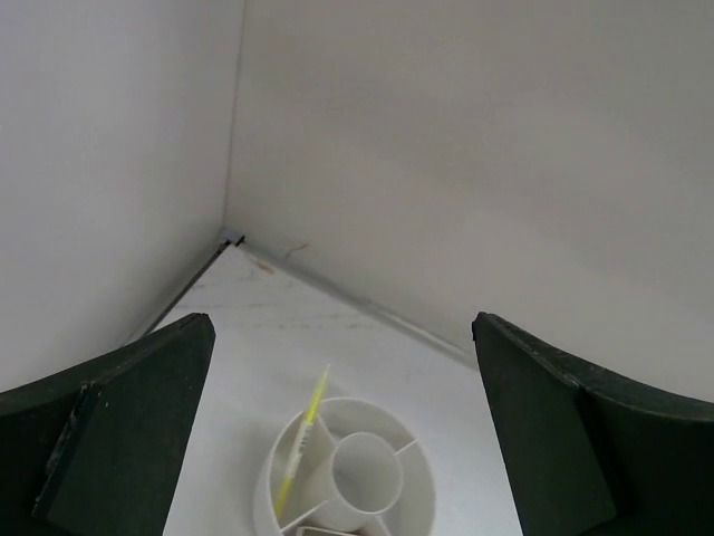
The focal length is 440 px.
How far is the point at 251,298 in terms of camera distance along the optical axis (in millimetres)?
555

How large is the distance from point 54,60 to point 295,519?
0.358 meters

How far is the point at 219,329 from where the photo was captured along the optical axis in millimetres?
509

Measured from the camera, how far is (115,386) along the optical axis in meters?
0.091

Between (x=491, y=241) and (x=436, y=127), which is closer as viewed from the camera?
(x=436, y=127)

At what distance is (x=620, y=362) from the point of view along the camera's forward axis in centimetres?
55.7

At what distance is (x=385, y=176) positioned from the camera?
19.79 inches

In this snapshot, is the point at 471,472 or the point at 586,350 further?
the point at 586,350

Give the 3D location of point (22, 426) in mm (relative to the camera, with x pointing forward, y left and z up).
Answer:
(67, 52, -23)

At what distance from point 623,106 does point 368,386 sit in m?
0.391

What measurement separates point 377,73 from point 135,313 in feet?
1.209

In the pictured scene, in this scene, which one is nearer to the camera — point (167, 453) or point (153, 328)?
point (167, 453)

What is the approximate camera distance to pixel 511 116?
0.417 m

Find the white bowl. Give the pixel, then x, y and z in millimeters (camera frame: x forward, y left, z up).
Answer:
(415, 469), at (390, -50, -175)

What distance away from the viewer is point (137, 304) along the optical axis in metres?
0.489

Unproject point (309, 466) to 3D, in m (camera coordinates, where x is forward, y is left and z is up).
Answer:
(0.358, 0.042, -0.158)

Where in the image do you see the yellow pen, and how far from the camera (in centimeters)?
[299,452], 35.5 centimeters

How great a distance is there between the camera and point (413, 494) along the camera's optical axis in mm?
381

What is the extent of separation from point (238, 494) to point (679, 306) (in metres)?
0.506
